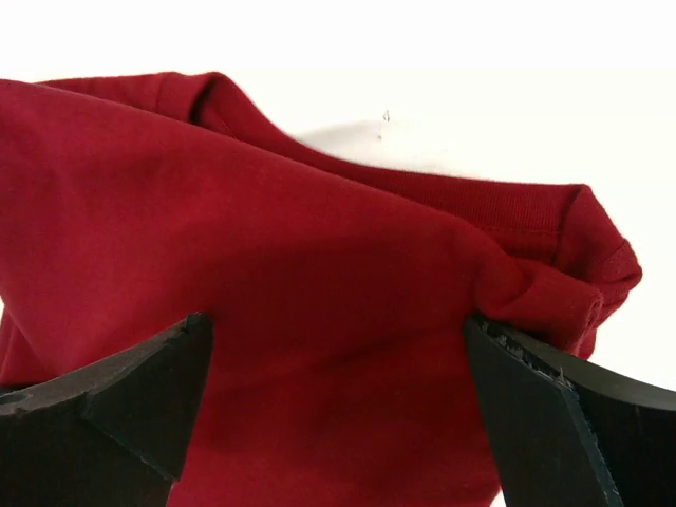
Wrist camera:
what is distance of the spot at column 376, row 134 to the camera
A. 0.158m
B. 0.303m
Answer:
A
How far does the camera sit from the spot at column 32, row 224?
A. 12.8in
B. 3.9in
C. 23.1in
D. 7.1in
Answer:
D
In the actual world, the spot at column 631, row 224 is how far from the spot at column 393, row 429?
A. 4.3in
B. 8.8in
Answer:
A
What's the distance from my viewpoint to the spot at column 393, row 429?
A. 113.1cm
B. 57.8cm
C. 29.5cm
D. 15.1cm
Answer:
D
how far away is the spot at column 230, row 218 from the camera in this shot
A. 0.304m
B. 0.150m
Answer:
B
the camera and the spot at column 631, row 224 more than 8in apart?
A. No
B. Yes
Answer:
A
